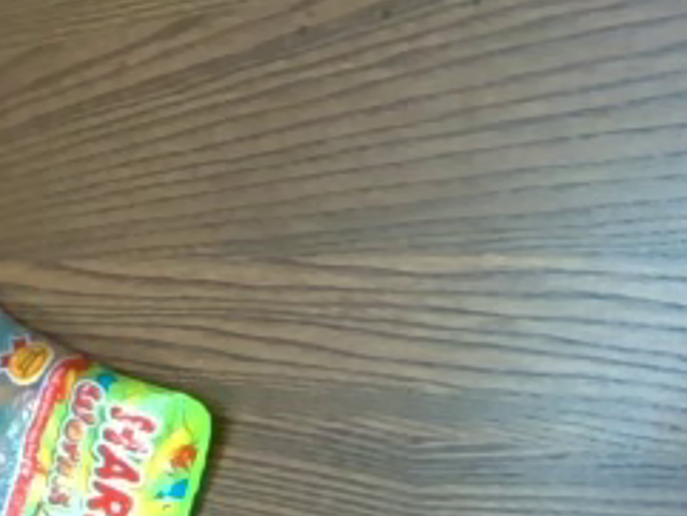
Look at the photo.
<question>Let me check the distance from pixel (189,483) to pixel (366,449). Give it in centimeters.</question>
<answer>8.5</answer>
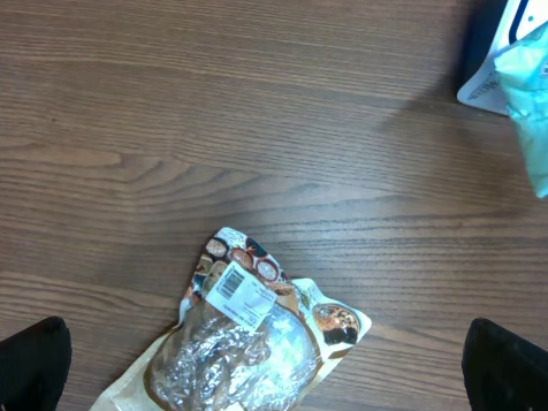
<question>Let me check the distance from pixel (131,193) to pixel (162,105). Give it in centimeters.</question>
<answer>9.0</answer>
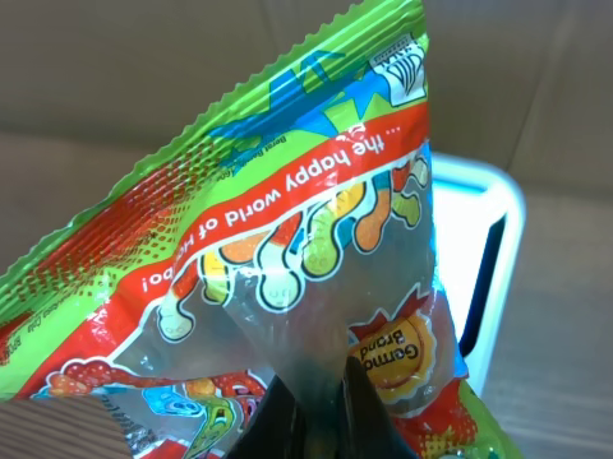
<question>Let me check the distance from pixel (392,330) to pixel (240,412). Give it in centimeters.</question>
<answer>4.5</answer>
